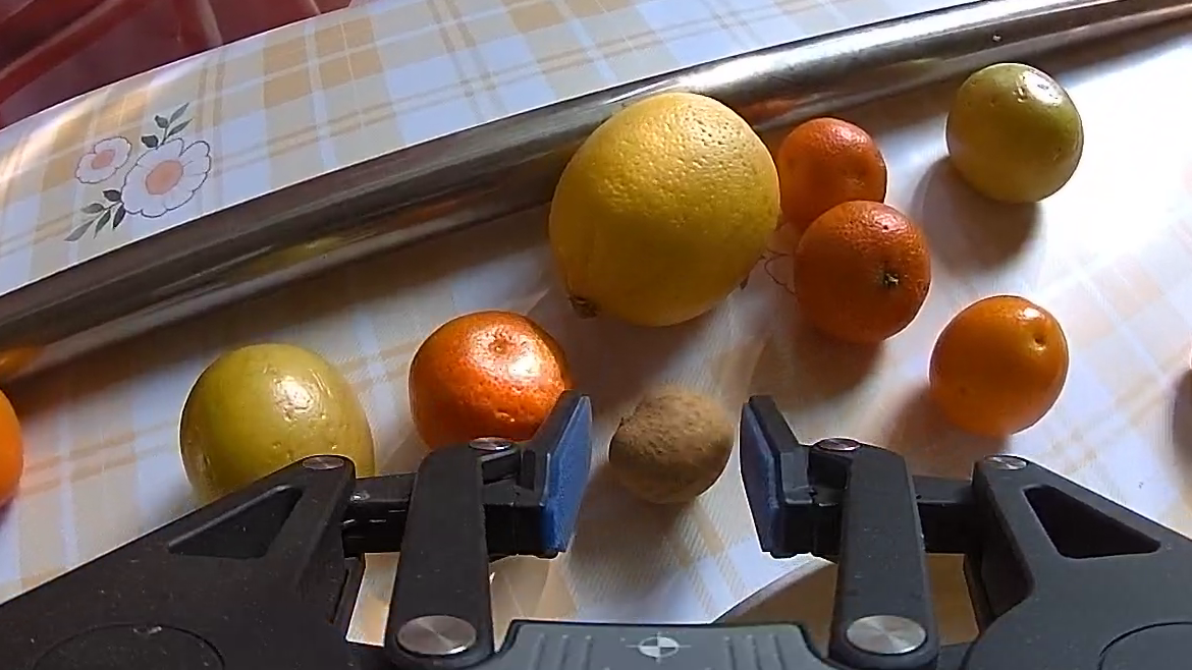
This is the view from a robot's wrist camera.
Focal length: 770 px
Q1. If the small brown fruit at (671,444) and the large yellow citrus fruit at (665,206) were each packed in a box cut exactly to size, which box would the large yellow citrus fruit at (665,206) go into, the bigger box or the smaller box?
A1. The bigger box

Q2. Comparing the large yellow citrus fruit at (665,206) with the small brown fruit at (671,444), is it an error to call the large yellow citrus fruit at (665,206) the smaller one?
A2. Yes

